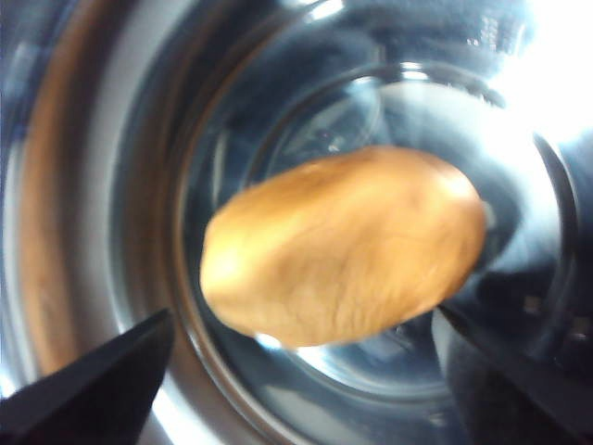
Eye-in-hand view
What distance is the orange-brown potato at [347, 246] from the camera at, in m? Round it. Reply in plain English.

The camera sees the orange-brown potato at [347, 246] at a depth of 0.11 m.

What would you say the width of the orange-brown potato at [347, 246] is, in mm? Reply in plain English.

The orange-brown potato at [347, 246] has a width of 53 mm.

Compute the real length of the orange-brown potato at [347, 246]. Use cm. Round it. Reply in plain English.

The physical length of the orange-brown potato at [347, 246] comes to roughly 9 cm.

